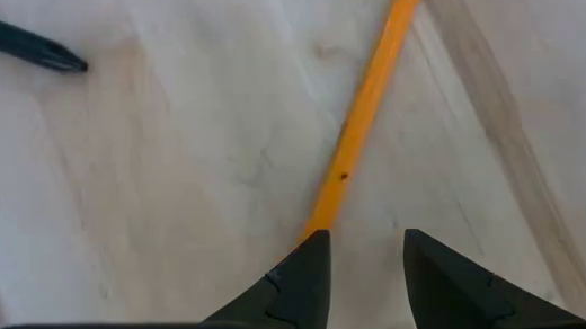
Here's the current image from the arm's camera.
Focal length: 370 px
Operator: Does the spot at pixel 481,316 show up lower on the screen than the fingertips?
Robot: Yes.
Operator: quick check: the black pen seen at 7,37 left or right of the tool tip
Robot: My answer: left.
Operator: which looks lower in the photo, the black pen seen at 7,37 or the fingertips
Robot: The fingertips are lower in the photo.
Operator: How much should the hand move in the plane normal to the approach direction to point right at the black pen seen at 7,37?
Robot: It's 0.123 metres to the left and 0.060 metres up in the gripper's frame.
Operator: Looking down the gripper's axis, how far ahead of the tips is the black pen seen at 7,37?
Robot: Estimated 0.037 metres.
